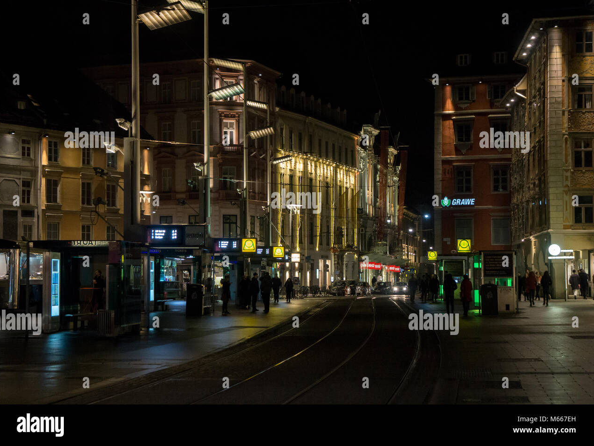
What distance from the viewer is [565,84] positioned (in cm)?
5064

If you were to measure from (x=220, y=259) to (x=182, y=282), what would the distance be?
1500 centimetres

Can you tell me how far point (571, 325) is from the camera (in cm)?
2880

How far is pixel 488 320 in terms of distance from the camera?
109 ft

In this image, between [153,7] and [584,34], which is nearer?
[153,7]

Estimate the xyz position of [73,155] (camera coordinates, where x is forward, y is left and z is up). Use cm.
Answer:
(6217, 1608, 485)

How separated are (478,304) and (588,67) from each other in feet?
63.8

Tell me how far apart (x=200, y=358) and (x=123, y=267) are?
610 cm

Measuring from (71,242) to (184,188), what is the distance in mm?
48648

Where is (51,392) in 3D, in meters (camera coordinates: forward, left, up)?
(13.94, 3.96, -2.73)

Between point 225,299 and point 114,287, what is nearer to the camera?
point 114,287

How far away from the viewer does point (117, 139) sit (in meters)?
65.9

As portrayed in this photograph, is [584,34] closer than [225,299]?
No

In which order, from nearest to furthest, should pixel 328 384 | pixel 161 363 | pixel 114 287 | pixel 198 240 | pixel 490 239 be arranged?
pixel 328 384, pixel 161 363, pixel 114 287, pixel 198 240, pixel 490 239

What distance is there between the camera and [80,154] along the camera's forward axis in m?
62.7

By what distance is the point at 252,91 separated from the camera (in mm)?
76622

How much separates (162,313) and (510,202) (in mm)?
37484

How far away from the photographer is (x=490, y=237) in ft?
228

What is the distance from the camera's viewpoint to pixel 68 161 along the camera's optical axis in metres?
61.8

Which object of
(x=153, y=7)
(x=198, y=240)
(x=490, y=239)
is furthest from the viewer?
(x=490, y=239)

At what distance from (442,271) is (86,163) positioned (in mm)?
28088

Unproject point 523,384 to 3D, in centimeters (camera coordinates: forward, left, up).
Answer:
(1444, -379, -269)

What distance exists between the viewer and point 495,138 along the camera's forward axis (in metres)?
69.7
